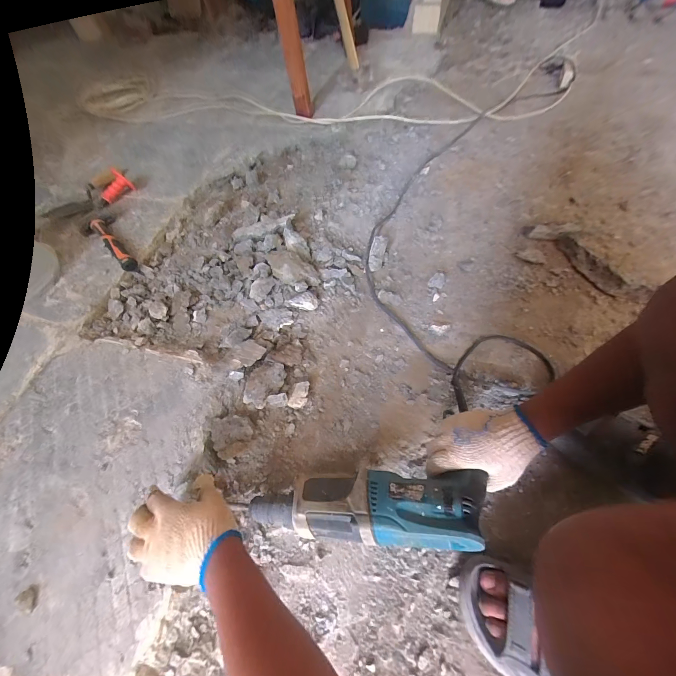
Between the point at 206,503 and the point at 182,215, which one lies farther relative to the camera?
the point at 182,215

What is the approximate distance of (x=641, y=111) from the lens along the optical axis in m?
1.081

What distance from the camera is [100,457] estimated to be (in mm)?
551

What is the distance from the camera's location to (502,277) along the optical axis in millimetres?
734

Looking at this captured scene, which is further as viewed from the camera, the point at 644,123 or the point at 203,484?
the point at 644,123

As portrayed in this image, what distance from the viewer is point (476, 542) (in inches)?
14.51

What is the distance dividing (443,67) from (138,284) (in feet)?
6.350

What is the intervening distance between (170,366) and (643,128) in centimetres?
166.3

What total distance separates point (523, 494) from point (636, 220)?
82.3 cm

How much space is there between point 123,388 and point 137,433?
0.376 ft

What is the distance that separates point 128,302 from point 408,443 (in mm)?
738

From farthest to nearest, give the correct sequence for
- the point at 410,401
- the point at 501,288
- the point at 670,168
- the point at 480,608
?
the point at 670,168 > the point at 501,288 > the point at 410,401 > the point at 480,608

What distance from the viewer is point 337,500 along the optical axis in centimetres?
43.1

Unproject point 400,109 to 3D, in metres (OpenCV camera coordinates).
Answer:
(0.286, -1.042, 1.369)

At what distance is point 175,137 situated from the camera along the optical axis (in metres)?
1.193

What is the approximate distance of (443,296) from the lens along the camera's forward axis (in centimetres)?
71.1

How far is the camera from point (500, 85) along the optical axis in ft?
4.138

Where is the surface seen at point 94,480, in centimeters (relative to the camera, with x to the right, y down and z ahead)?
(-43.0, 25.1, 52.9)

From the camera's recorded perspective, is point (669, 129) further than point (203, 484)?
Yes

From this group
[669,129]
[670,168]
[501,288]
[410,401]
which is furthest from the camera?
[669,129]

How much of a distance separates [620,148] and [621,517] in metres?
1.346

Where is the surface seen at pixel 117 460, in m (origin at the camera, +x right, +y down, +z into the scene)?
(-0.399, 0.223, 0.544)

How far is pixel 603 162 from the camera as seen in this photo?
0.948 m
